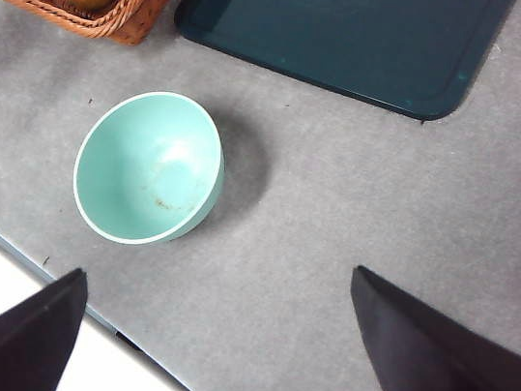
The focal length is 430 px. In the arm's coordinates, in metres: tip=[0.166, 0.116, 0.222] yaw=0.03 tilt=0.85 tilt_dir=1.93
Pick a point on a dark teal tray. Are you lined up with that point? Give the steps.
Dark teal tray: pixel (389, 27)
Where the gripper would land if lowered vertically: (320, 335)
Offset right in the picture ≈ 0.076 m
Offset up in the picture ≈ 0.232 m
Picture right, in the arm's axes = (cos(yaw), sin(yaw)) = (cos(0.03), sin(0.03)) = (1.000, 0.030)
Picture up, in the arm's axes = (-sin(yaw), cos(yaw)) = (-0.030, 1.000)
Move = offset right * picture right + offset up * picture up = 0.076 * (1.000, 0.030) + 0.232 * (-0.030, 1.000) = (0.069, 0.234) m
New position = tip + move = (0.166, 0.116) + (0.069, 0.234) = (0.235, 0.350) m
Distance to move = sqrt(0.069^2 + 0.234^2) = 0.244 m
Lined up (within 0.02 m)? 0.244 >= 0.02, so no
